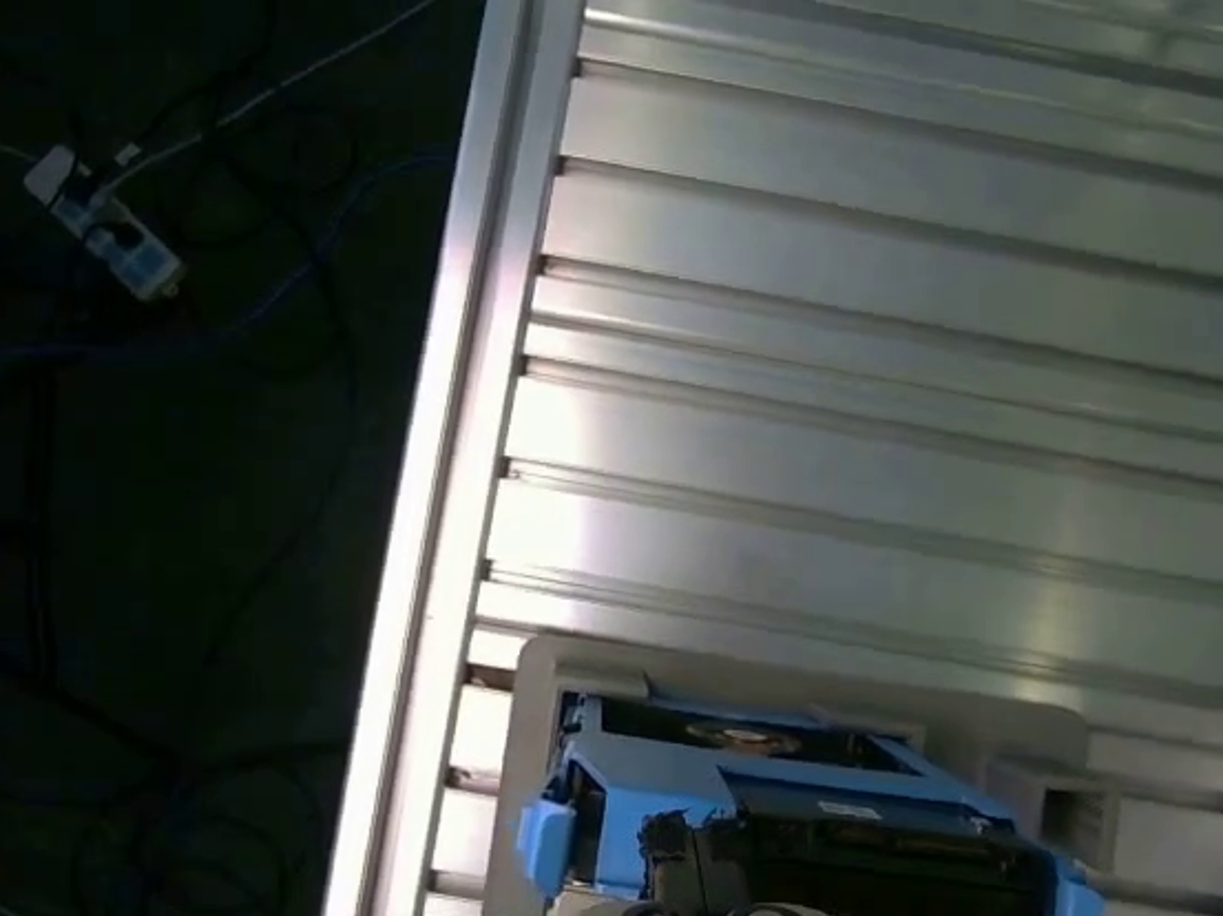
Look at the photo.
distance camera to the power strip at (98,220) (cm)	110.7
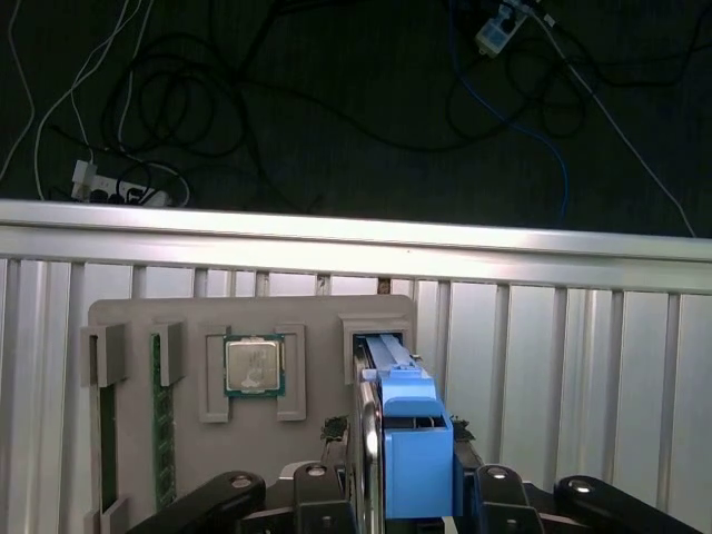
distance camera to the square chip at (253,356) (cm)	26.6
